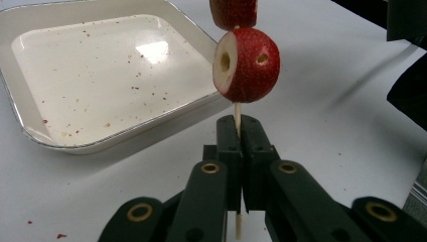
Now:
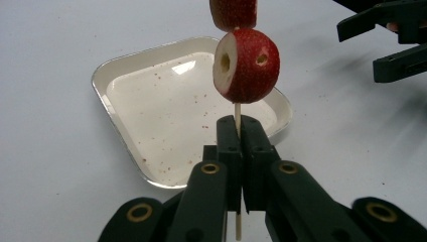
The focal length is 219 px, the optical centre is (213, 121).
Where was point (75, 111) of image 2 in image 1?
out of view
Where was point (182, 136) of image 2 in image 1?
[104, 97]
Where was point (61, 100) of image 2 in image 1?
out of view
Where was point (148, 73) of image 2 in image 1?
[75, 29]
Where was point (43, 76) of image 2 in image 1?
out of view
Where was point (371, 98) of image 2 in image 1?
[332, 71]
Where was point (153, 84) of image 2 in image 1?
[79, 41]
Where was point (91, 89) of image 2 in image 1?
out of view
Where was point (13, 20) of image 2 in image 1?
out of view
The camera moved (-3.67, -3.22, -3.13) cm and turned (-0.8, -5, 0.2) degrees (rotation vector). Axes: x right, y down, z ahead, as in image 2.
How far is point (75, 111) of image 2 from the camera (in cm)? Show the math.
In image 1: out of view, so can't triangulate
Depth ≈ 19.4 cm
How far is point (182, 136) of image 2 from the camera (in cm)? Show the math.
In image 1: (104, 97)
Lens distortion: small
With the camera's turn undone = (104, 97) rotated by (0.8, 5, -0.2) degrees = (127, 95)
Parallax in x = 127 - 182 = -55 px
Pixels from centre = 127 - 213 = -86 px
Depth = (focal length * move right - pixels from centre * move ahead) / parallax = (219 * (-3.67) - (-86) * (-3.13)) / (-55) = (-803.73 - 269.18) / (-55) = -1072.91 / (-55) = 19.5 cm
